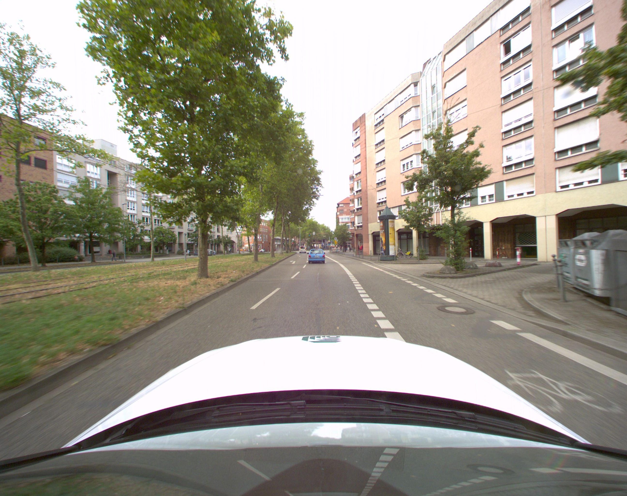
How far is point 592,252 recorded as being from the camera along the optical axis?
4.97 meters

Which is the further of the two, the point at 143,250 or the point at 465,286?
the point at 143,250

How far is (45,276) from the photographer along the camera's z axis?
1300 cm

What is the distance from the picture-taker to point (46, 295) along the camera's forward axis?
7.67 m

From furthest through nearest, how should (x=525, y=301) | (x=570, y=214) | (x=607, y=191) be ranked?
(x=570, y=214), (x=607, y=191), (x=525, y=301)

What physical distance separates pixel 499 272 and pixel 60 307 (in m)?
16.5

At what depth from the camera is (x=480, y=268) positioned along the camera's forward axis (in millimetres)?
12659

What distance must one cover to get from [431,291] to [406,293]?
1.00 metres

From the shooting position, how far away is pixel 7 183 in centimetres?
3258

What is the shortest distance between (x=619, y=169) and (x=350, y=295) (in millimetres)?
18184

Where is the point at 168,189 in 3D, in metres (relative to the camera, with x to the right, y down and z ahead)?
(-5.50, -2.06, 8.62)

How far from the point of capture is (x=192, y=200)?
887 centimetres

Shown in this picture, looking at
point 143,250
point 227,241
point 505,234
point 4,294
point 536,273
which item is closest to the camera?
point 4,294

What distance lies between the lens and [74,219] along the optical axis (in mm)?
26533

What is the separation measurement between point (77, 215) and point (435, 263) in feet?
123

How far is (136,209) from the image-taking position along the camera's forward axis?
170 feet

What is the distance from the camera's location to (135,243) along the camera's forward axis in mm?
44361

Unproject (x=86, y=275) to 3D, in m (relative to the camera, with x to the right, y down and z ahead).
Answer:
(-13.45, 1.65, 13.63)

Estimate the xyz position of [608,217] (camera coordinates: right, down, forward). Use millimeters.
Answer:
(19223, -1910, 15533)

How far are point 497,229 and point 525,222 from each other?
197 cm

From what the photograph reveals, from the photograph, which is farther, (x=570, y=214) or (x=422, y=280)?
(x=570, y=214)

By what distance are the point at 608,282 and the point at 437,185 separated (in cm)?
864

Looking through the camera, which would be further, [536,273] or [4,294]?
[536,273]
